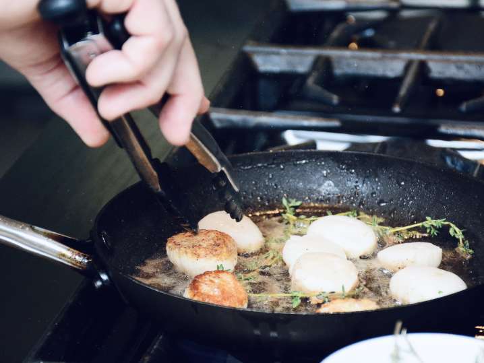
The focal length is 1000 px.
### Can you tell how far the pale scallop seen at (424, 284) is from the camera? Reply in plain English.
The distance between the lens and the pale scallop seen at (424, 284) is 58.0 centimetres.

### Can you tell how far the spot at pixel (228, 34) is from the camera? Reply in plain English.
The distance between the lens and the spot at pixel (228, 34) is 96.0 centimetres.

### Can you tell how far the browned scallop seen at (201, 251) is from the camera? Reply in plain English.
The distance between the lens and the browned scallop seen at (201, 251) is 61.5 centimetres.

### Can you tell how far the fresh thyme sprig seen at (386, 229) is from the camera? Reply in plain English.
The distance between the lens and the fresh thyme sprig seen at (386, 229) is 67.3 centimetres.

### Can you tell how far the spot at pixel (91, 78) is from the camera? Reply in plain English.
The distance between the lens and the spot at pixel (91, 78) is 46.9 centimetres.

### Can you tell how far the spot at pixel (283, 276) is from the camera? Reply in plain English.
The distance between the lens and the spot at pixel (283, 276) is 62.4 centimetres.

